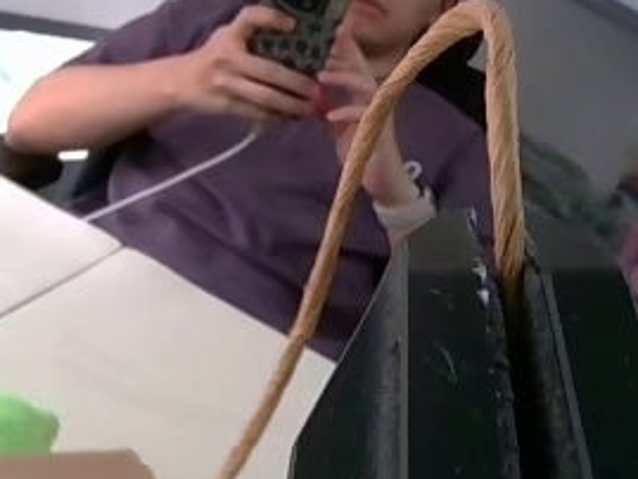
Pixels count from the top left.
the surface at (1, 406) z-depth (millimeters):
348
the surface at (84, 394) distance from lens (millimeters):
494
the surface at (126, 148) depth (from camera) (millimeters):
1093
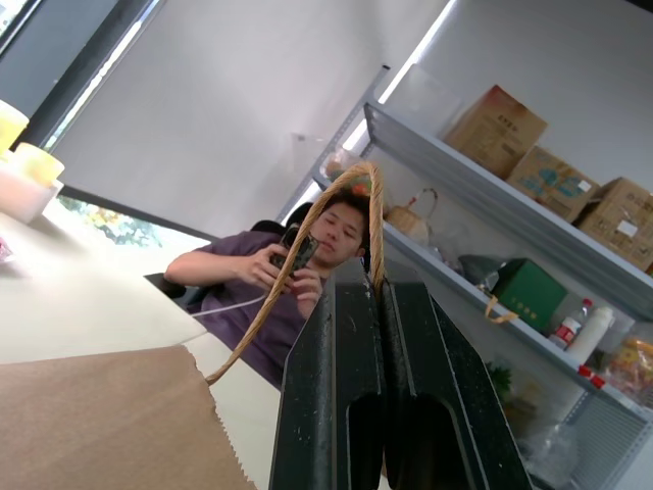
the seated person seen at (337, 234) z-depth (millimeters):
1087
the surface at (10, 297) distance from lens (millimeters):
401
the surface at (113, 64) depth (from camera) (millimeters):
879
